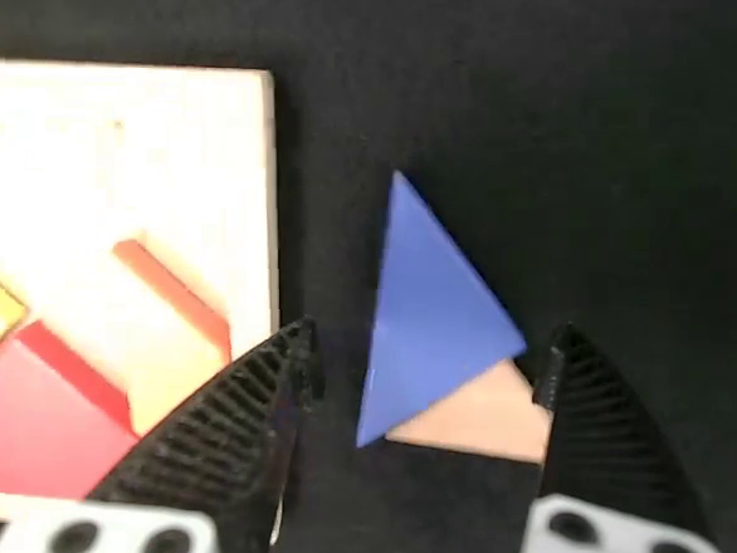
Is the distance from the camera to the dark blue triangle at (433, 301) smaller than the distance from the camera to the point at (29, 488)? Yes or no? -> Yes.
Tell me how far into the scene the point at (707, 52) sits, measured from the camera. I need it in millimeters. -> 109 millimeters.
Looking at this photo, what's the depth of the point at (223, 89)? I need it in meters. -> 0.109 meters.
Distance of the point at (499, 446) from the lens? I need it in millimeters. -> 137 millimeters.
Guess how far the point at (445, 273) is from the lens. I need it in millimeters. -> 121 millimeters.
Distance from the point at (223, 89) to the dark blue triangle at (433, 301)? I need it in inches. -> 2.4 inches.
